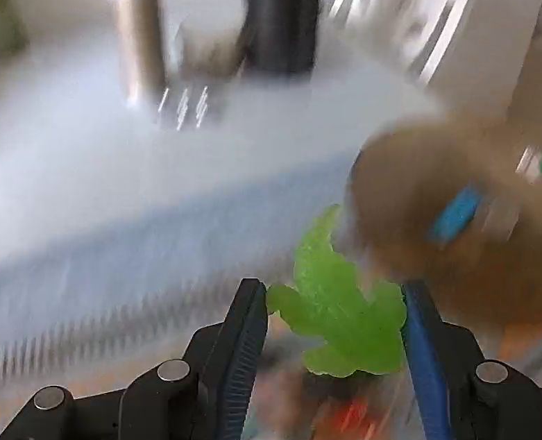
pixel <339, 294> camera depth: 112 mm
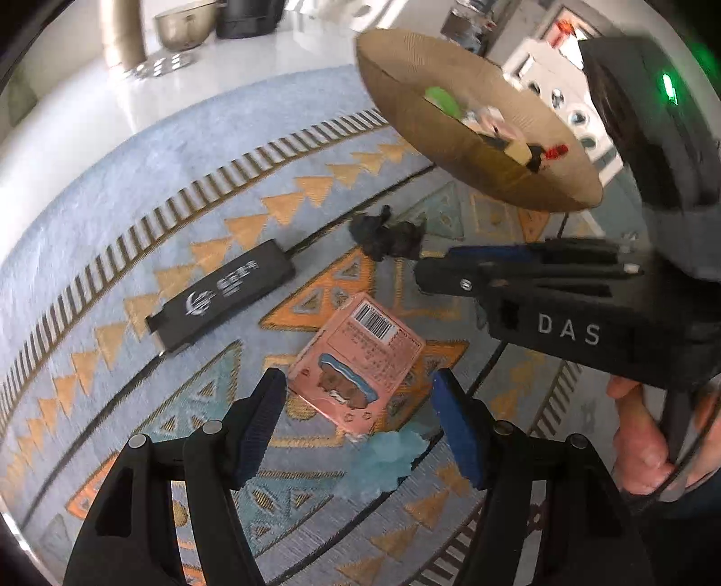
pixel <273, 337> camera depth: 135 mm
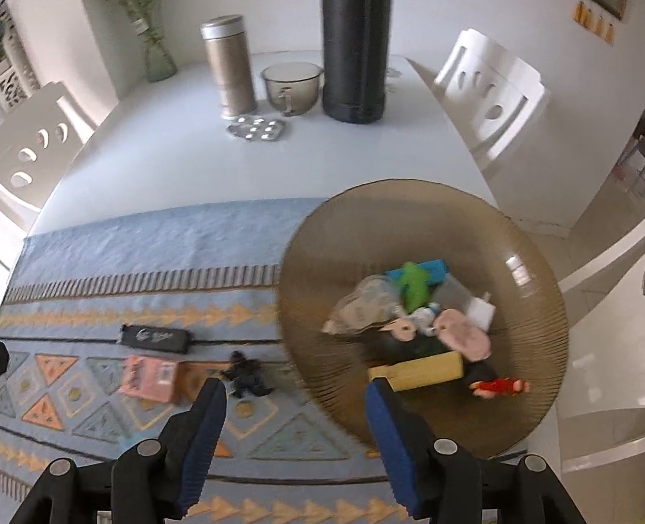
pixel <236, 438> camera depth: 236 mm
